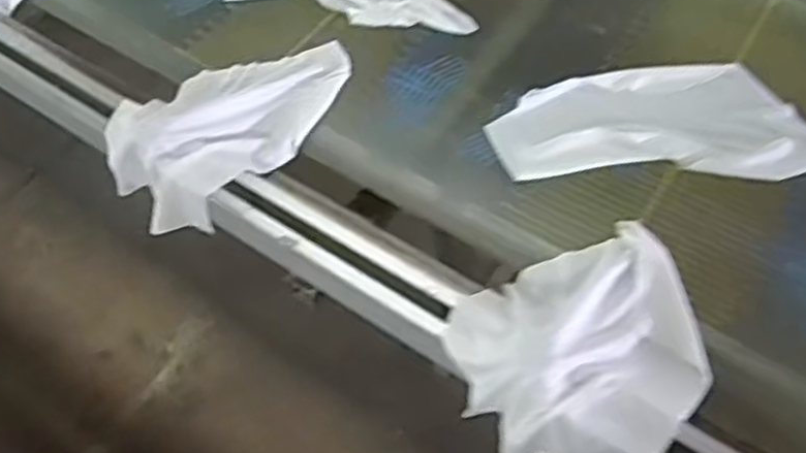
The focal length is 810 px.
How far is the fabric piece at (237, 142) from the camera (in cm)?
98.8
